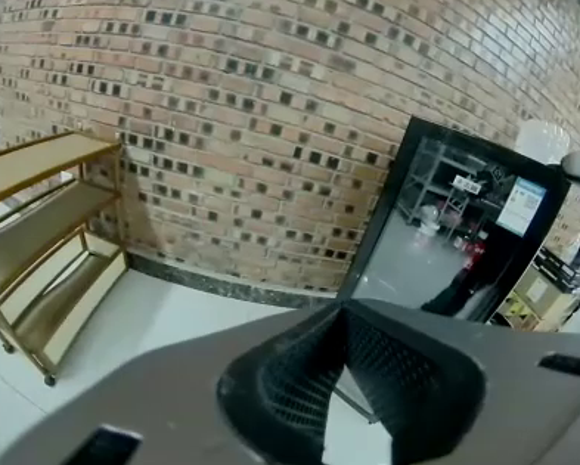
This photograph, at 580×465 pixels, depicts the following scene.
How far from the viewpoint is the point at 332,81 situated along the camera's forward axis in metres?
0.651

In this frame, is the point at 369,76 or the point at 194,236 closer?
the point at 369,76

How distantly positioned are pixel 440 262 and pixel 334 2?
34.82 inches

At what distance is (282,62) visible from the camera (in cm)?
62.7

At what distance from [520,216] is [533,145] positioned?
70.3cm

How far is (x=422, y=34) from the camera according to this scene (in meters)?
0.513

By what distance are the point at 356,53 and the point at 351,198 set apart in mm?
568

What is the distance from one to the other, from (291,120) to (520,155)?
69.9 cm

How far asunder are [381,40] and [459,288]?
2.729 ft

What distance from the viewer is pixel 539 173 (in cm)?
25.3

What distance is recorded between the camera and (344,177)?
2.777 feet

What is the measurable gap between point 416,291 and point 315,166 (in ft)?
1.852

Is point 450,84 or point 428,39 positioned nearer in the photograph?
point 428,39

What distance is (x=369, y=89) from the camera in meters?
0.654

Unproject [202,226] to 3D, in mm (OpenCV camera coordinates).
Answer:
(-384, -18, 995)

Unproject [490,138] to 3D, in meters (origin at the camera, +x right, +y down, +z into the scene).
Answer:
(0.915, -0.400, 0.701)

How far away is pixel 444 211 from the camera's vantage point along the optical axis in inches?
16.69

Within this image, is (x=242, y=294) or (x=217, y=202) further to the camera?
(x=242, y=294)

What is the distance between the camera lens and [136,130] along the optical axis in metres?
0.777

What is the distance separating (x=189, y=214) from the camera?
0.966 m

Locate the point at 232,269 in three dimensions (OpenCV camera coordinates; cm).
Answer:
(-28.0, 18.2, 111.8)
